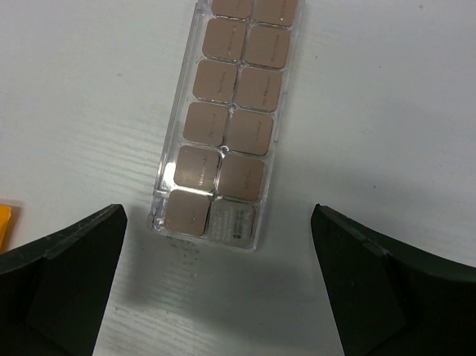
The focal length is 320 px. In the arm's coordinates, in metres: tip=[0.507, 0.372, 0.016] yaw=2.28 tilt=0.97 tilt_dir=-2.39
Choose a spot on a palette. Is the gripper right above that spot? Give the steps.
Palette: pixel (211, 189)
Where the gripper would land: (216, 212)
Error right in the picture ≈ -0.002 m
Error up in the picture ≈ 0.011 m
Picture right, in the arm's axes = (cos(yaw), sin(yaw)) = (cos(2.28), sin(2.28)) = (-0.651, 0.759)
Picture up, in the arm's axes = (-sin(yaw), cos(yaw)) = (-0.759, -0.651)
Move = error right · picture right + error up · picture up = -0.002 · (-0.651, 0.759) + 0.011 · (-0.759, -0.651) = (-0.007, -0.009) m
Target = tip + move = (0.507, 0.372) + (-0.007, -0.009) = (0.500, 0.363) m
Distance to move = √((-0.007)² + (-0.009)²) = 0.011 m
Lined up (within 0.02 m)? 0.011 < 0.02, so yes
